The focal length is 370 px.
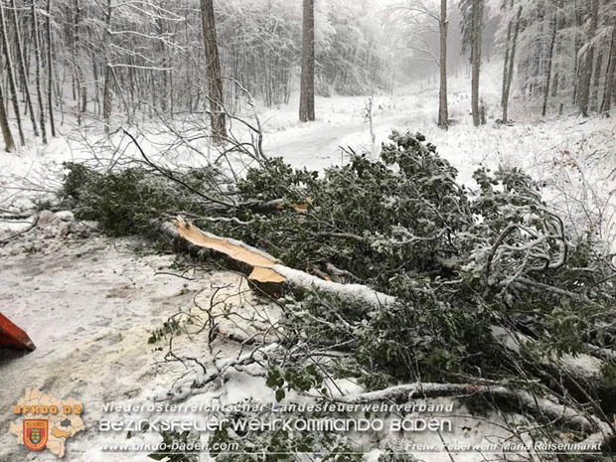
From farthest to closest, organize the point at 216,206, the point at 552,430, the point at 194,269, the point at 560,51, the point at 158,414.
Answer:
the point at 560,51 > the point at 216,206 > the point at 194,269 > the point at 158,414 > the point at 552,430

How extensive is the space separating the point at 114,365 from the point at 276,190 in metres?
2.49

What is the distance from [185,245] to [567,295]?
362 cm

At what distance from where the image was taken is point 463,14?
24625mm

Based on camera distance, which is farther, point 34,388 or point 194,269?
point 194,269

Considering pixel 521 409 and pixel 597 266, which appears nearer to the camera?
pixel 521 409

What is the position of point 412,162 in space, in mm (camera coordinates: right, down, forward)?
(833, -545, 2914)

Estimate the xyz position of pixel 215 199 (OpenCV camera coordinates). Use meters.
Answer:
(-1.19, -0.41, 4.71)

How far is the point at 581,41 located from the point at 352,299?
21.3 m

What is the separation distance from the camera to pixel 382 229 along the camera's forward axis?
3164 millimetres

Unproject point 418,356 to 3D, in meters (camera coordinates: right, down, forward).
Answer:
(0.57, 0.65, 1.90)

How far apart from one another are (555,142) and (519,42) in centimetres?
1244

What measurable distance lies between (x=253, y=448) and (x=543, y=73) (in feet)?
87.8

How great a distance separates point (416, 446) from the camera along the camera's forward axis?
172cm

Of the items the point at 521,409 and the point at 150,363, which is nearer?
the point at 521,409

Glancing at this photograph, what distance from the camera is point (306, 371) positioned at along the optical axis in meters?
1.82

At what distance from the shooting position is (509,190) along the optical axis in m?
2.57

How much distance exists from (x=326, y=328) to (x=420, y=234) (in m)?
0.98

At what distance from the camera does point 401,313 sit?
2057 millimetres

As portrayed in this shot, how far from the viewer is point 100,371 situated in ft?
7.84

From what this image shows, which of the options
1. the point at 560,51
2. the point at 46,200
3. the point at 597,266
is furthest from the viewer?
the point at 560,51

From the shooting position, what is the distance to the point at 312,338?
7.59ft

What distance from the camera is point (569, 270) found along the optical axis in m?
2.23
